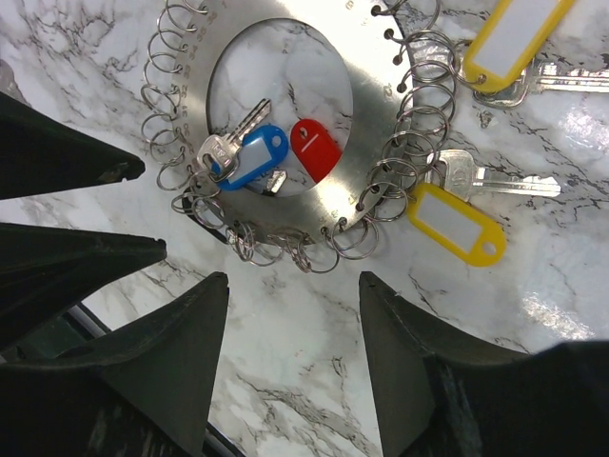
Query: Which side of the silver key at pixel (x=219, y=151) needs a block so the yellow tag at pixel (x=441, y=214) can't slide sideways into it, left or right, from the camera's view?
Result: right
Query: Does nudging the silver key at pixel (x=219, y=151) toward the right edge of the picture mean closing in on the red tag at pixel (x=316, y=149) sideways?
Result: yes
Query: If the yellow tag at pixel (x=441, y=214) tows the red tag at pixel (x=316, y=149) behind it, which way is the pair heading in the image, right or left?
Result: right
